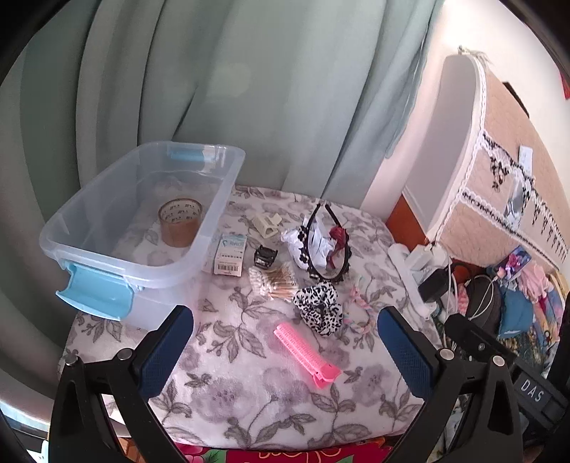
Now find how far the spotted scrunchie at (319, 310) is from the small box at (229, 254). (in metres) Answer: Straight line: 0.17 metres.
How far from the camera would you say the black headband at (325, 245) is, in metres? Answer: Depth: 0.35 metres.
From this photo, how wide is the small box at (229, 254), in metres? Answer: Close to 0.05 metres.
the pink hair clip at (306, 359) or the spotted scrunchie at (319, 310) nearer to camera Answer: The pink hair clip, it seems.
